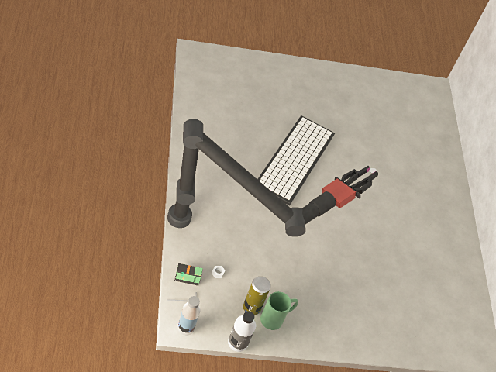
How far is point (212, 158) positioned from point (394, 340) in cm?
76.1

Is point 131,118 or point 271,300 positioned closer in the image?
point 271,300

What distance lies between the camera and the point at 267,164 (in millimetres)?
2898

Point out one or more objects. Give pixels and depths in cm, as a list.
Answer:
- bottle [189,316]: 240.9 cm

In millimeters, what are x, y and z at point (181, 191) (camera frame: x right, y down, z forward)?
(-188, 16, 2576)

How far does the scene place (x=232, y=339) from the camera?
8.091ft

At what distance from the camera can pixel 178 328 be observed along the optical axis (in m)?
2.486

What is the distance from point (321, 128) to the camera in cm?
303.6

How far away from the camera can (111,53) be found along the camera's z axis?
431.3 cm

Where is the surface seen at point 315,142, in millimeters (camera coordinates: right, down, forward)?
(223, -142, 2995)

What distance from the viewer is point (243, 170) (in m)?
2.398

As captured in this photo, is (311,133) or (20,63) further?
(20,63)

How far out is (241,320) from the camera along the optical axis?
2.407 metres

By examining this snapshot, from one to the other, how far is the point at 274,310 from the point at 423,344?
0.475 meters

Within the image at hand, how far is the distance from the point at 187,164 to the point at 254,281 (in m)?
0.368

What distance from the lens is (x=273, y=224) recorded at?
277.8 cm

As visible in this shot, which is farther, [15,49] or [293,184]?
[15,49]

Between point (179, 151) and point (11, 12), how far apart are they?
1871 millimetres
